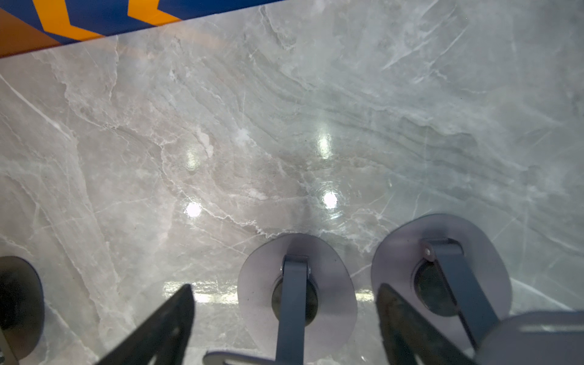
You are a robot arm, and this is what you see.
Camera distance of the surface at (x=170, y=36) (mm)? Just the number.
175
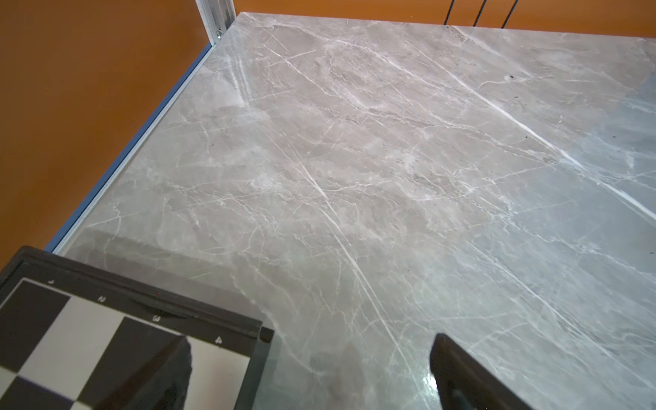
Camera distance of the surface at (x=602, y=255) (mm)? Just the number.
181
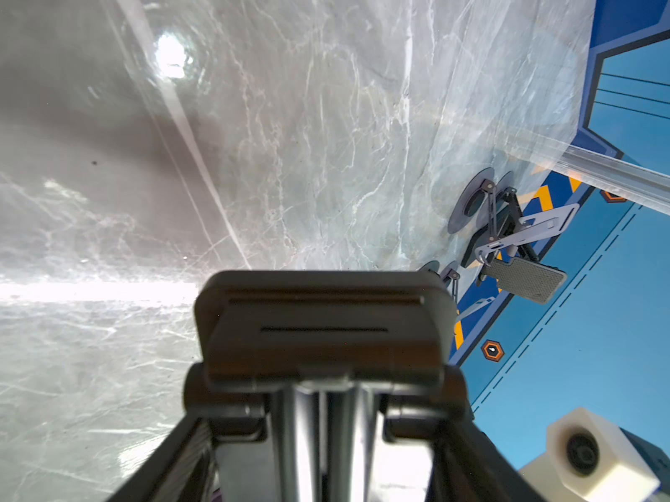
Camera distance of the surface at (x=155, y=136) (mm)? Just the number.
98
